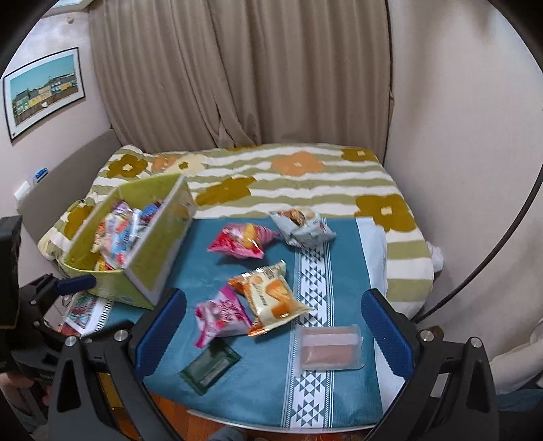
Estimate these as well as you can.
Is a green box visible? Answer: Yep.
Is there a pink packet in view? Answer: Yep.
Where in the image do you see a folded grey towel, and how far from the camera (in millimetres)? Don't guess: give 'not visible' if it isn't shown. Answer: not visible
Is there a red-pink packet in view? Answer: Yep.
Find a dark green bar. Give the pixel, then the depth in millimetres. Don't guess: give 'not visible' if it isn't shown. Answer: 210,365, 266 mm
